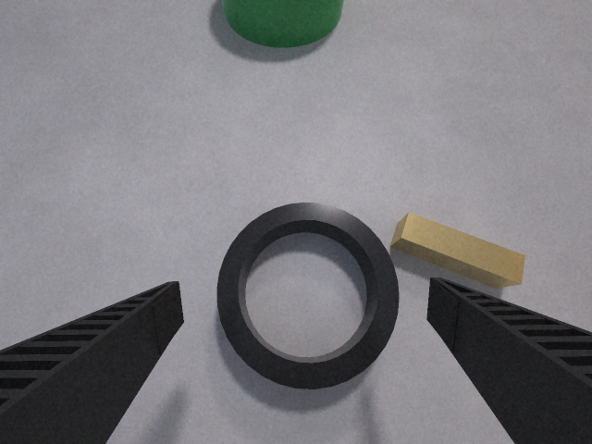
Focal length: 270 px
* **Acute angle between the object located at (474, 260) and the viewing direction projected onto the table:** 68°
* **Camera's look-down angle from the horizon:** 70°
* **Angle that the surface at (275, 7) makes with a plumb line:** 0°
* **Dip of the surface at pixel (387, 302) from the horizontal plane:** 0°
